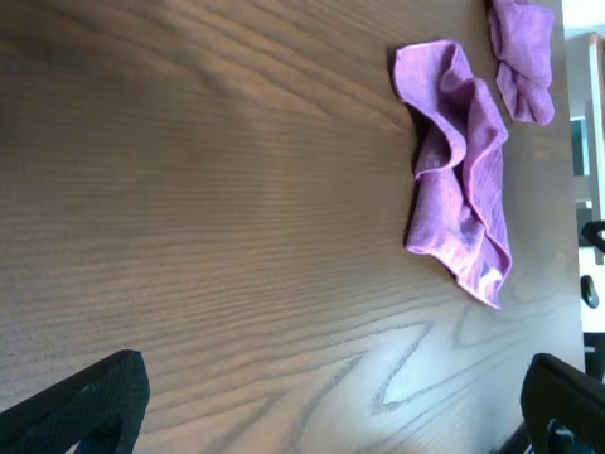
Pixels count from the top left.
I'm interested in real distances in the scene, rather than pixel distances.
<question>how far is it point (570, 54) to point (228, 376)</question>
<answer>About 127.7 centimetres, straight-line.</answer>
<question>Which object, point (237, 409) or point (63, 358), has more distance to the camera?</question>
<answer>Point (237, 409).</answer>
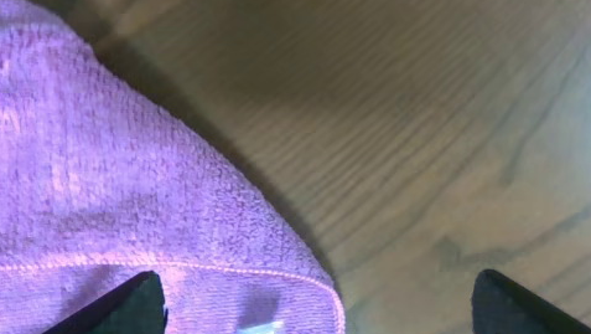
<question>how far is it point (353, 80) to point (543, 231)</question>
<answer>About 13.5 centimetres, straight-line.</answer>
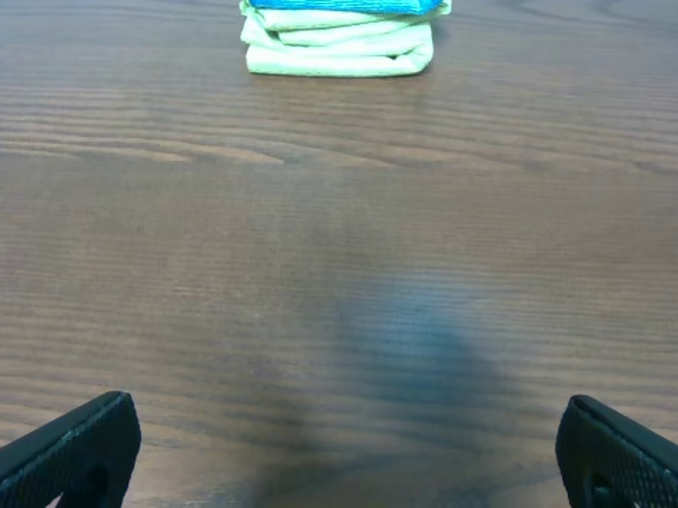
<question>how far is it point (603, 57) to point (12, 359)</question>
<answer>About 47.9 centimetres, straight-line.</answer>
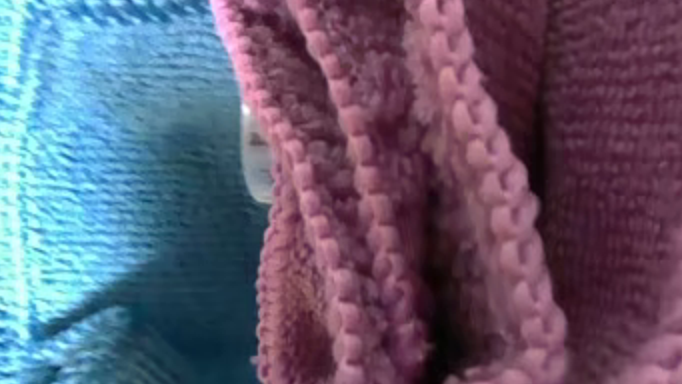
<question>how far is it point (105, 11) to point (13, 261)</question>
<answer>About 4.9 centimetres, straight-line.</answer>
